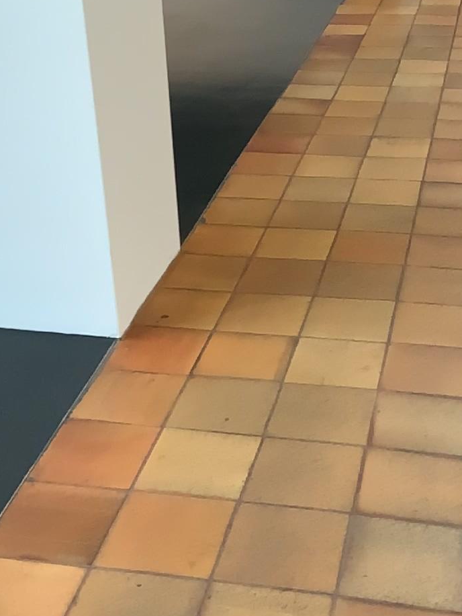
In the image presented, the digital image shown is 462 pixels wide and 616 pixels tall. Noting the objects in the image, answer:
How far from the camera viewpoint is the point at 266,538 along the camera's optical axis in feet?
7.31

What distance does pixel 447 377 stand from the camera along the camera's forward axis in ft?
8.99

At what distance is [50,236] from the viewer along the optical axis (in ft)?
9.60

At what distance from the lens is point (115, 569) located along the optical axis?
217 cm

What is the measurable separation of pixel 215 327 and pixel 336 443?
658 millimetres

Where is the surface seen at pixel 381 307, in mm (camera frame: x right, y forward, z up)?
(439, 3097, 3)

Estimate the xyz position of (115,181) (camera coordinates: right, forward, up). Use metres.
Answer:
(-0.31, 2.90, 0.34)

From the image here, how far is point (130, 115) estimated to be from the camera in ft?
9.70

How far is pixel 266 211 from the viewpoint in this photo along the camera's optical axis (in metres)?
3.79

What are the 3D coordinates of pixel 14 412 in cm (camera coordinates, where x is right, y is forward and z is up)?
(-54, 269, -26)

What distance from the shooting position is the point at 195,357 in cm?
289

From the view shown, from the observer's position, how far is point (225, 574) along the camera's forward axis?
214cm

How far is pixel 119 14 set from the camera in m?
2.83
